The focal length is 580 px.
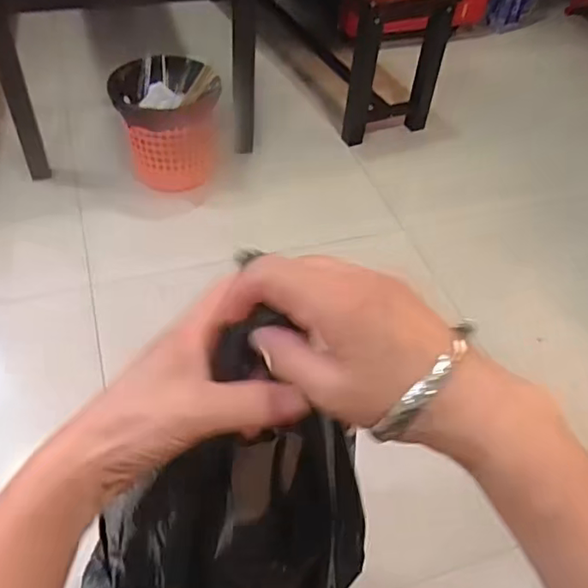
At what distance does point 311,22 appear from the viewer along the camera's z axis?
7.296 ft

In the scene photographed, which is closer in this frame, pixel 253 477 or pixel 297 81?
pixel 253 477

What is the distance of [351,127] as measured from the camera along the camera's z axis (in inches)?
69.75

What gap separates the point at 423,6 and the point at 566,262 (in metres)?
0.91

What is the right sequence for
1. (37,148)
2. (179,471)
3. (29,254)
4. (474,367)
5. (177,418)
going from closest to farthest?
1. (474,367)
2. (177,418)
3. (179,471)
4. (37,148)
5. (29,254)

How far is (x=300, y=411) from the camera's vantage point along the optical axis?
0.28 metres

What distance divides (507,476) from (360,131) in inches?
65.39

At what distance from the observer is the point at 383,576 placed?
905 mm

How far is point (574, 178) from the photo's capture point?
192.1cm

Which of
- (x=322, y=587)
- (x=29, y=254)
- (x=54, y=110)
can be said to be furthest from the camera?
(x=54, y=110)

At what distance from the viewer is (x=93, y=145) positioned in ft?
5.88

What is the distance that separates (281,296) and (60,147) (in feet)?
5.51

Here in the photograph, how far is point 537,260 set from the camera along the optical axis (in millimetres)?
1941

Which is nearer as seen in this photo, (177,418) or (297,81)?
(177,418)

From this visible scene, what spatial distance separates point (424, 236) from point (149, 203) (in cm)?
97.4

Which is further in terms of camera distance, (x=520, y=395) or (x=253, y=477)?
(x=253, y=477)

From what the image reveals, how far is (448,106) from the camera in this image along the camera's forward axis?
2.05 metres

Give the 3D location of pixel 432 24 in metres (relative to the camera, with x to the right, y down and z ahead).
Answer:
(0.398, -0.775, 1.668)

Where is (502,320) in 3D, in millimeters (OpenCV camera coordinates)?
(724, 91, 2012)

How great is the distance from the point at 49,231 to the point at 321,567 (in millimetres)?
1470

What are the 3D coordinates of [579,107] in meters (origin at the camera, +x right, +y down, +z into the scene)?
(1.068, -0.696, 2.167)

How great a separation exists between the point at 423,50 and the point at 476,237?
65.7cm

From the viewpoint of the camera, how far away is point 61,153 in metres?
1.70
